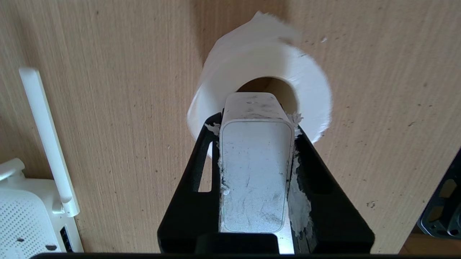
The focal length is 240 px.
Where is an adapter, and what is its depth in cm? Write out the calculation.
Position in the image: (255, 172)
Edge pixels: (219, 161), (291, 163)
Span in the image = √((291 - 219)² + (163 - 161)²) = 72 px
Physical span ≈ 3.3 cm
Depth = focal length × physical span / span in the image = 240 × 3.3 / 72 = 11.0 cm
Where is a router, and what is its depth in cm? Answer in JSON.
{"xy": [21, 216], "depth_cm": 28.6}
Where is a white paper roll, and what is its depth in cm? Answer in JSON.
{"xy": [266, 64], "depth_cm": 13.7}
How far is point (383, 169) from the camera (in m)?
0.273
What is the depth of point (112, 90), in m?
0.250
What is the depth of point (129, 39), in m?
0.227
